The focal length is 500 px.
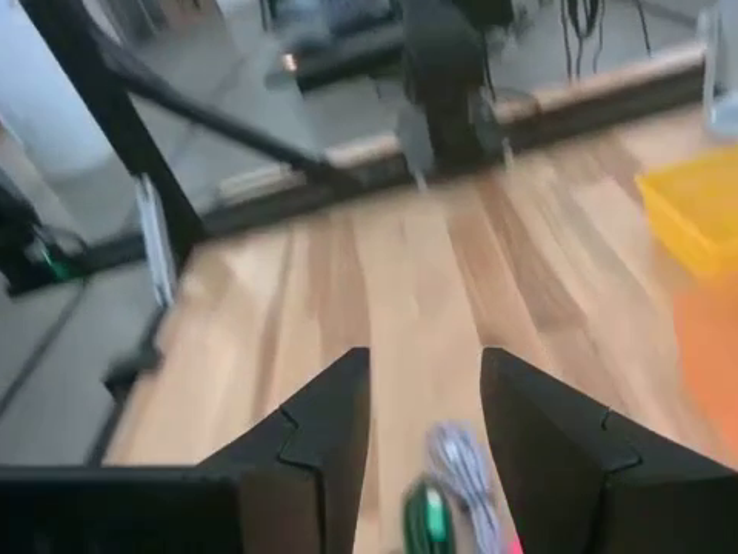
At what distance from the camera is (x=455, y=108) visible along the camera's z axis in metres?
0.58

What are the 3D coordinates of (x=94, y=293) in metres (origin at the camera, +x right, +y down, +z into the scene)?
(-0.353, 0.021, 0.651)

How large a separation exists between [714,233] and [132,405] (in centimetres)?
52.0

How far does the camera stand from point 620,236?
1.429ft

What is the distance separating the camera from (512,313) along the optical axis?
40.4 cm

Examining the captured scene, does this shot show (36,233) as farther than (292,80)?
No

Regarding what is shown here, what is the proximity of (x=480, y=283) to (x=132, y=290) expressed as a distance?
0.43 metres

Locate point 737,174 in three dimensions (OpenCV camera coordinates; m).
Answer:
(0.298, -0.083, 0.396)

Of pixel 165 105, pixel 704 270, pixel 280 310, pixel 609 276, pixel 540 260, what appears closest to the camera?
pixel 704 270

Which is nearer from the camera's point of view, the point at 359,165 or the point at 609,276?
the point at 609,276

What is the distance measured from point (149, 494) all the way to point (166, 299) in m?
0.58

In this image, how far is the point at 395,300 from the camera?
459 millimetres

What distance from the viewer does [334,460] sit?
6.6 centimetres

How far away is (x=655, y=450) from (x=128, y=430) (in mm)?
457

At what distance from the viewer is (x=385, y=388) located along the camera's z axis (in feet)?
1.26

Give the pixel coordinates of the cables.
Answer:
(451, 476)

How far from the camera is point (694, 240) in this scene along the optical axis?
336 millimetres

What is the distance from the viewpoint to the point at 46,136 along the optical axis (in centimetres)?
385.4
